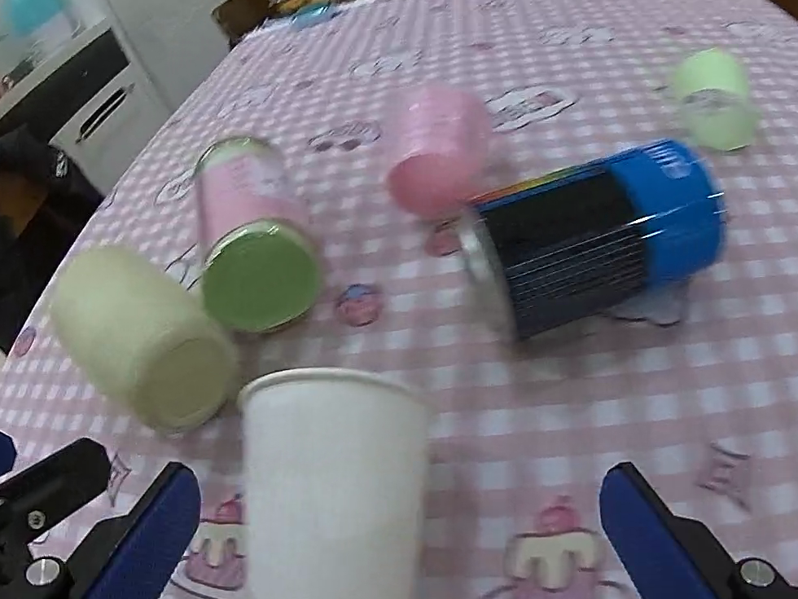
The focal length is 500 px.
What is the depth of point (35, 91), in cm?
98.3
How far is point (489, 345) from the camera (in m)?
0.234
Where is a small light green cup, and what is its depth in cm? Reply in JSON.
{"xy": [713, 97], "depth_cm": 24.6}
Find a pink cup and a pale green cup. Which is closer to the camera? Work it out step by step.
Pink cup: pixel (437, 151), depth: about 25.8 cm
Pale green cup: pixel (142, 337), depth: about 20.7 cm
Compare the depths: 20.7 < 25.8
Closer: pale green cup
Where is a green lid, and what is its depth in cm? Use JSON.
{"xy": [252, 248], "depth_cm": 23.7}
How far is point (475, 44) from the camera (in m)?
0.470
